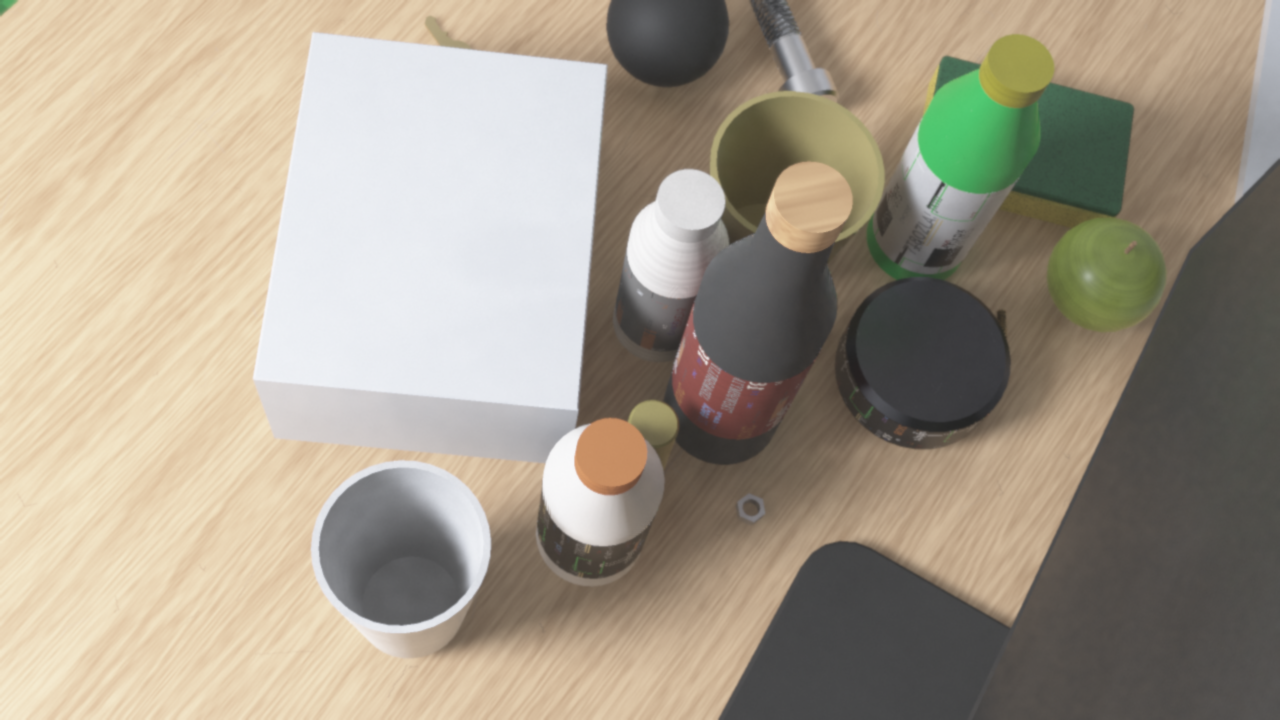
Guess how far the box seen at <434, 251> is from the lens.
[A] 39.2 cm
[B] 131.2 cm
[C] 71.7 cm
[C] 71.7 cm
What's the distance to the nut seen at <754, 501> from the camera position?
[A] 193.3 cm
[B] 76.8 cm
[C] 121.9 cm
[B] 76.8 cm
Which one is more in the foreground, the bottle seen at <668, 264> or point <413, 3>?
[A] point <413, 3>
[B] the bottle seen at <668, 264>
[B] the bottle seen at <668, 264>
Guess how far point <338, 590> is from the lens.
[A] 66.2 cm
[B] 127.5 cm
[A] 66.2 cm
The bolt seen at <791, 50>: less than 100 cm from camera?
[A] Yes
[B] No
[A] Yes
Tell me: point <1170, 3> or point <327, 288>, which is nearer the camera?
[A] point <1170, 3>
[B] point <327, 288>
[B] point <327, 288>
